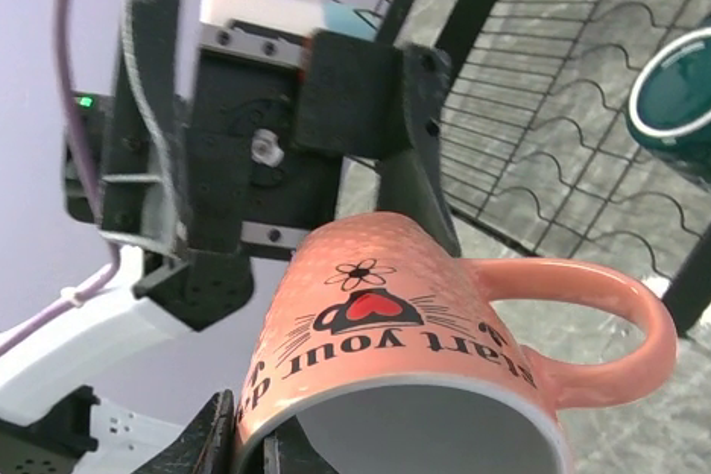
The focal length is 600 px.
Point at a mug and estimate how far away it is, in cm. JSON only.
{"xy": [386, 350], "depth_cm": 11.2}
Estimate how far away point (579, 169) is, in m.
0.549
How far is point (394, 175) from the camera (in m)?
0.250
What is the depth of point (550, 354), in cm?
53.5
